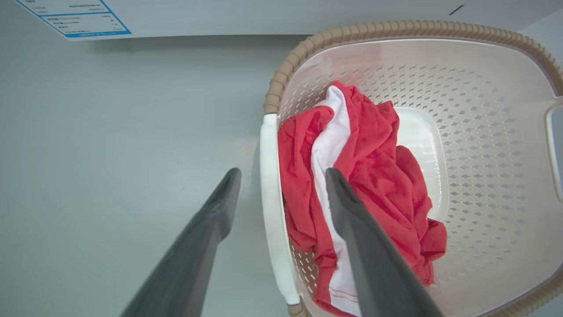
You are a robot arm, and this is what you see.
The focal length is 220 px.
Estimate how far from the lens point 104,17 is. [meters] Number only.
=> 0.209
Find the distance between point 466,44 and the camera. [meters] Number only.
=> 0.174
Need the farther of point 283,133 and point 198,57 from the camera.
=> point 198,57
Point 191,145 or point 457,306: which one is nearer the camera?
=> point 457,306
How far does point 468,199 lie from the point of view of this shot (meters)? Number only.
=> 0.277
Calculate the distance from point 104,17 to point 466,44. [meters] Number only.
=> 0.345
